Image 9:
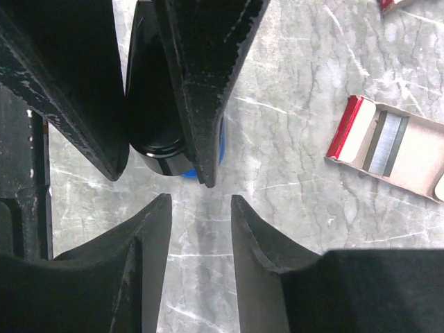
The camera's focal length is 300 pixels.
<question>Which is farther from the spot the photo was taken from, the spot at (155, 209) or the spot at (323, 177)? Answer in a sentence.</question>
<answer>The spot at (323, 177) sits farther back.</answer>
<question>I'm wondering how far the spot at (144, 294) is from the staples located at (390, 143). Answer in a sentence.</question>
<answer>I get 5.9 inches.</answer>
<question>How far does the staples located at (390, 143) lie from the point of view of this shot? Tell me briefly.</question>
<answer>Approximately 6.7 inches.</answer>
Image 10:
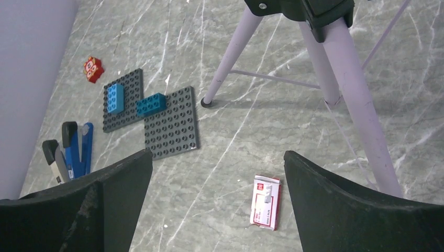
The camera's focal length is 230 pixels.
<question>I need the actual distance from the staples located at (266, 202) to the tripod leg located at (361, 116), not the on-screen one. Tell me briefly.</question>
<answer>Roughly 9.1 inches.</answer>
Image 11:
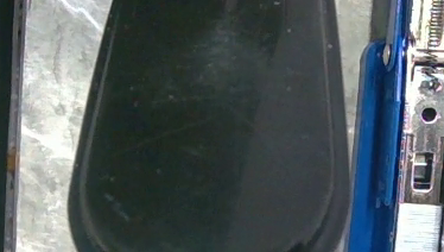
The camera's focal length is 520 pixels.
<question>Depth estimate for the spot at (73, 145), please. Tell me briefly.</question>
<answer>About 7.1 inches.</answer>
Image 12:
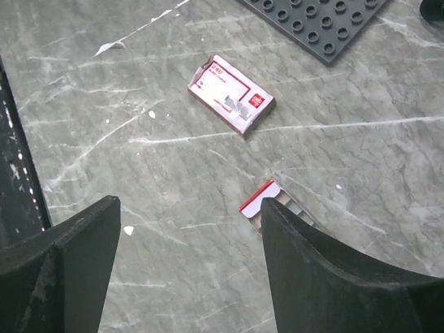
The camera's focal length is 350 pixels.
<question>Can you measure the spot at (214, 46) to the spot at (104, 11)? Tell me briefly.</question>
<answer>Estimated: 4.9 inches.</answer>
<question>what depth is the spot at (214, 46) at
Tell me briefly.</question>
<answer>Approximately 12.4 inches.</answer>
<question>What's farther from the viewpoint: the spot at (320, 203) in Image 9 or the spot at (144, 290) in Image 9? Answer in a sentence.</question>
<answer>That's the spot at (320, 203) in Image 9.</answer>
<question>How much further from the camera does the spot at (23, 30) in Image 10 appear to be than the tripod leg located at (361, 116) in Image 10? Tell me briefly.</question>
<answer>Roughly 21.9 inches farther from the camera.</answer>
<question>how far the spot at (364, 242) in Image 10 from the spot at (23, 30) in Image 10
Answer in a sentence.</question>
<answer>That's roughly 38.0 inches.</answer>
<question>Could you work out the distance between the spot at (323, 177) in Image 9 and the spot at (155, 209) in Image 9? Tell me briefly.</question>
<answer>About 4.2 inches.</answer>
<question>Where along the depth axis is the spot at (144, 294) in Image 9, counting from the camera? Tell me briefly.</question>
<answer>3.6 inches, roughly.</answer>
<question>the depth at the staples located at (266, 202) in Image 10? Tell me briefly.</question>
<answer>Maybe 13.1 inches.</answer>
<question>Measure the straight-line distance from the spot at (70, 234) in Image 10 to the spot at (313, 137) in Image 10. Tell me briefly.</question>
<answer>About 12.5 inches apart.</answer>
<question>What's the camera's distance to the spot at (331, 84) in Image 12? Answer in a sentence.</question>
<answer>I'd estimate 11.4 inches.</answer>
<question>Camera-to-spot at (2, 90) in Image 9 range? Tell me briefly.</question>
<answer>Looks like 7.3 inches.</answer>
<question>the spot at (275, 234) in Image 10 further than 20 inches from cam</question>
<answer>nope</answer>
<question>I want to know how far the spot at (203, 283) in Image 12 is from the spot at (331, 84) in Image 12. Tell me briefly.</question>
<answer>7.6 inches or so.</answer>
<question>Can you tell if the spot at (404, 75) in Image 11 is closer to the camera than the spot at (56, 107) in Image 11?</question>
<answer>yep</answer>
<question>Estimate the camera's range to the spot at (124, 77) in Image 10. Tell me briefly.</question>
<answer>Maybe 22.0 inches.</answer>
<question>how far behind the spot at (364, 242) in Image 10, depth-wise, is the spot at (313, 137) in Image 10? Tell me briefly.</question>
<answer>Estimated 10.6 inches.</answer>
